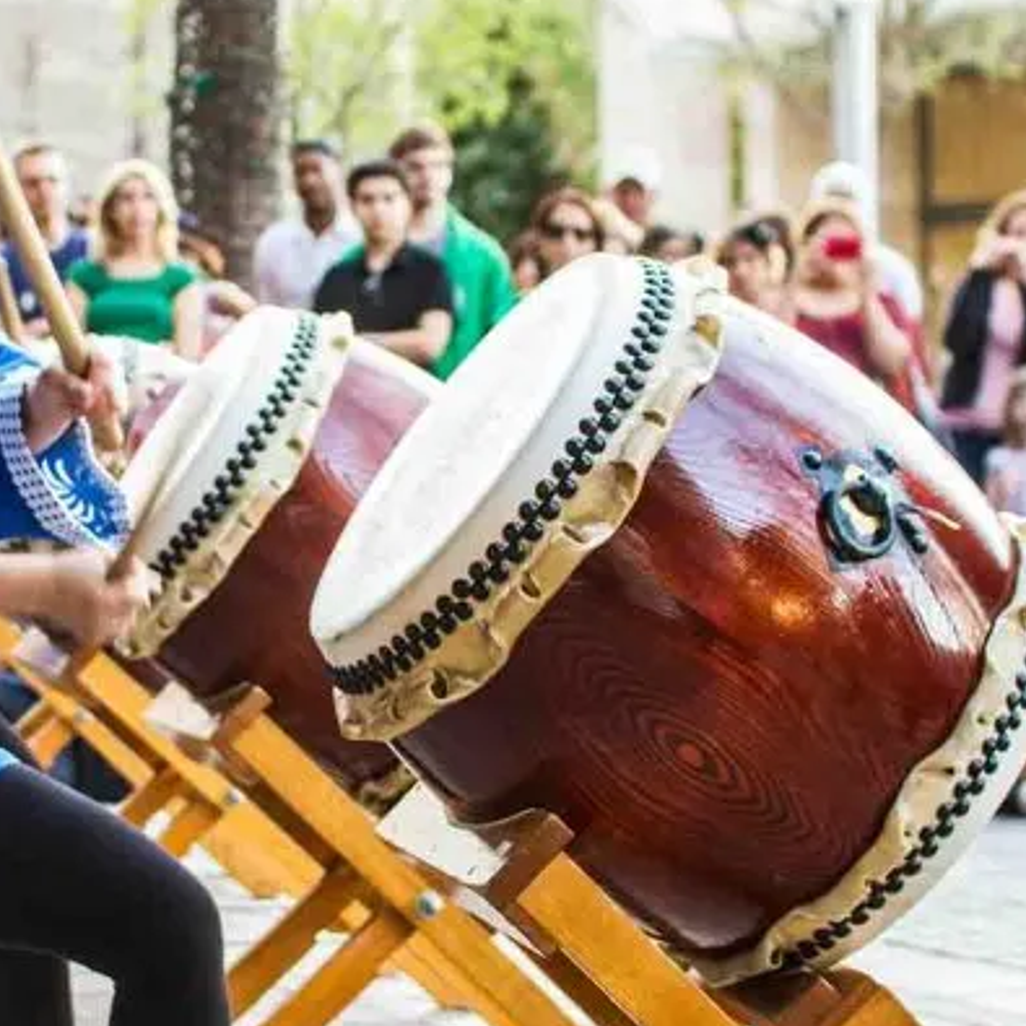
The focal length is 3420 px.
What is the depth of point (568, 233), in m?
12.250
